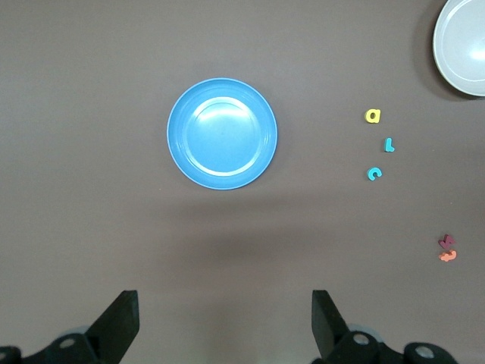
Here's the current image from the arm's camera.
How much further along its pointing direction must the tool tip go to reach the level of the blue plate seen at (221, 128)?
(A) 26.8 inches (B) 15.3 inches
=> B
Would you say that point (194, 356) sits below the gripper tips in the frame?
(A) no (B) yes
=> B
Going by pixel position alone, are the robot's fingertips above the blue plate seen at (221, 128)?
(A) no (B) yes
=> A
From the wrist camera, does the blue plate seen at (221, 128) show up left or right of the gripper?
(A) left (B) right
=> A
